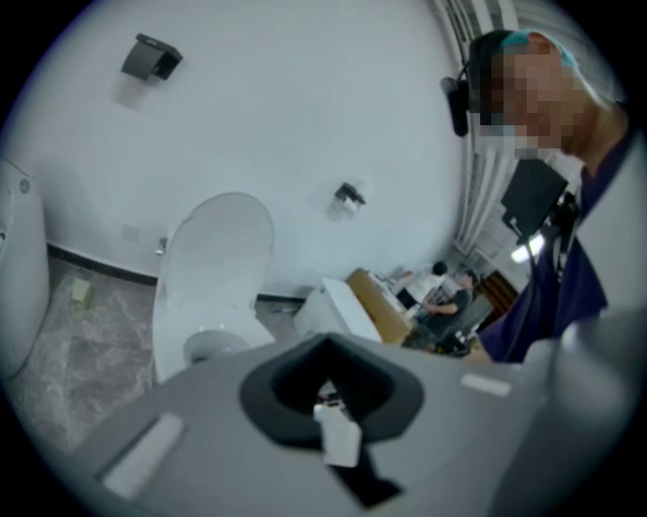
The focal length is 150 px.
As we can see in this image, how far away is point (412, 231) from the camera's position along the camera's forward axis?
5.455 ft

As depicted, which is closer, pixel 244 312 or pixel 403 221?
pixel 244 312

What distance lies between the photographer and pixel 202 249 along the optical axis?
15.26 inches

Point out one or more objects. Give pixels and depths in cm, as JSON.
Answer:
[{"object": "raised lid", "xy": [218, 252], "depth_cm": 42.6}]

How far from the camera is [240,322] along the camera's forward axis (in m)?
0.506

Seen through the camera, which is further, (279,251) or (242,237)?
(279,251)

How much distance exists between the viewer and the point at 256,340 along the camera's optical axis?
1.601 ft

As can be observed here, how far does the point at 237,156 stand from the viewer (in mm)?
503

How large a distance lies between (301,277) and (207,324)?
0.844m

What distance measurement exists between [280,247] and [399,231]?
1.241 metres

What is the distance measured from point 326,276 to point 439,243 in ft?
8.585

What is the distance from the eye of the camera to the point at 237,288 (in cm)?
52.5

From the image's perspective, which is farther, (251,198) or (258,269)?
(258,269)

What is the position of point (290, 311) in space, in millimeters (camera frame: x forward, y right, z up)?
(1291, -293, -467)

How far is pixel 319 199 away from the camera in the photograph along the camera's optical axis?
32.89 inches

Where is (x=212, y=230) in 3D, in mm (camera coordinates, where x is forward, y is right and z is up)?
(383, -323, 82)

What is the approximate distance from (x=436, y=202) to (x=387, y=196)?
95.7 centimetres

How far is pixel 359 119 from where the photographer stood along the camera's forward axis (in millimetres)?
602
